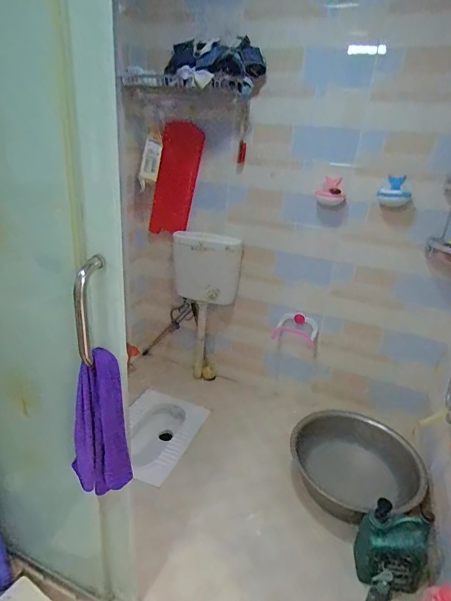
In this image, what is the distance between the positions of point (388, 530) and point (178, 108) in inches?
69.82

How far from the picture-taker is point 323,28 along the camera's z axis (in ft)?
4.756

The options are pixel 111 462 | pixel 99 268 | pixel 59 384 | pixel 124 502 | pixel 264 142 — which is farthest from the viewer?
pixel 264 142

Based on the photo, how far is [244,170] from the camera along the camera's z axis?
5.750 ft

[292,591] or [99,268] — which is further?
[292,591]

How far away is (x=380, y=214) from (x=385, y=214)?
0.021m

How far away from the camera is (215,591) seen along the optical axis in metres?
1.248

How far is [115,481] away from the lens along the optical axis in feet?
2.823

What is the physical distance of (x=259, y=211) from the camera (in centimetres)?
184.2

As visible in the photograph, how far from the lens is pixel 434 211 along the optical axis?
1.541m

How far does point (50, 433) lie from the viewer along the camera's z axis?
3.908ft

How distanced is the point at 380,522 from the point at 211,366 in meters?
1.140

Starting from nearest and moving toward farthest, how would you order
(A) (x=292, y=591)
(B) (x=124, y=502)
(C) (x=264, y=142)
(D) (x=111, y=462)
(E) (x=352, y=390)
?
(D) (x=111, y=462)
(A) (x=292, y=591)
(B) (x=124, y=502)
(C) (x=264, y=142)
(E) (x=352, y=390)

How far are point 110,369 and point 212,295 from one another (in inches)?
47.15

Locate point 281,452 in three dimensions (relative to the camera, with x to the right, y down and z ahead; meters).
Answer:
(0.263, 0.720, 1.738)

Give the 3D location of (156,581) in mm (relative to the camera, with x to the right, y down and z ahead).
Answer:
(-231, 945, 1237)

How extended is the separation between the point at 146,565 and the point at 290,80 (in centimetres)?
191.6

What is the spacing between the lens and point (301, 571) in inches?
51.83

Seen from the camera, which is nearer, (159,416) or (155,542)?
(155,542)

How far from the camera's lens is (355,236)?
1724 mm

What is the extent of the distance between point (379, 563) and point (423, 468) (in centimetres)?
41.8

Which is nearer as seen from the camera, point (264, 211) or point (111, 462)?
point (111, 462)

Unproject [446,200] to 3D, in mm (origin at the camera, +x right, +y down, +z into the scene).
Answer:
(907, -410, 1506)
